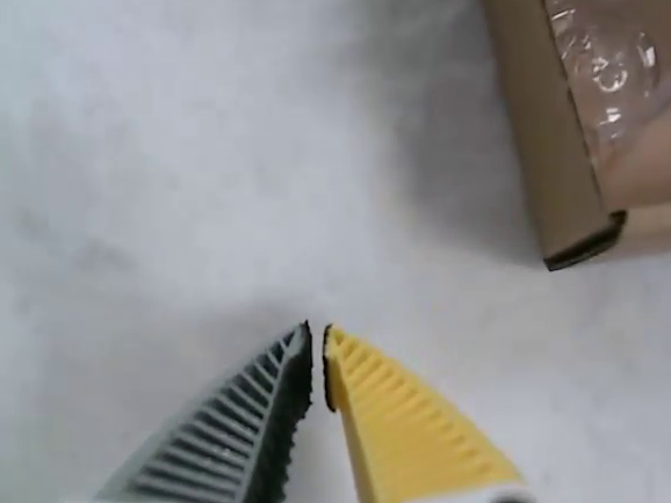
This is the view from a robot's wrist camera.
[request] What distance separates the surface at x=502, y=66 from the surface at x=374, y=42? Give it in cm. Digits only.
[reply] 3.8
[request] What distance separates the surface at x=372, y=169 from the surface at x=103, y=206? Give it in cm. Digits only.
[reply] 8.1
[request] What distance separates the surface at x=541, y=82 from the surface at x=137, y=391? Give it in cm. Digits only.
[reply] 13.2
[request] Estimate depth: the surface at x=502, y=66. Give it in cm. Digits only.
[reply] 14.6
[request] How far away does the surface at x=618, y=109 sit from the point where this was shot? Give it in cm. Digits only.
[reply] 14.4
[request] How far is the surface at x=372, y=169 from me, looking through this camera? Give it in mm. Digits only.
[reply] 151
